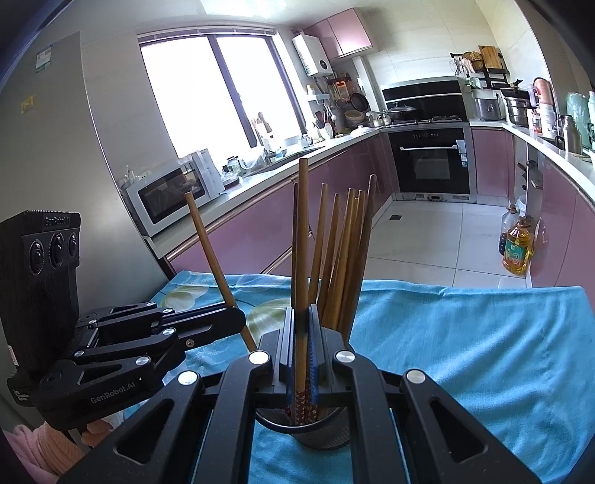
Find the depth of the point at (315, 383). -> 2.8 inches
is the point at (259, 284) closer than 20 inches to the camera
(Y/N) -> Y
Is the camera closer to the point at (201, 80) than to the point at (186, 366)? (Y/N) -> N
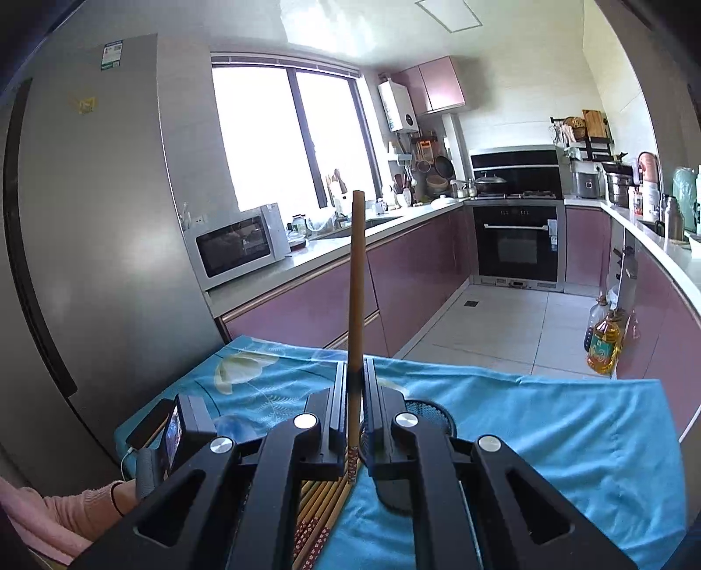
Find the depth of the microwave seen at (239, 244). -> 38.5 inches
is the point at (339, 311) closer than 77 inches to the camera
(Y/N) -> Y
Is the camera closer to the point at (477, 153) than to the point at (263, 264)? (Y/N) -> N
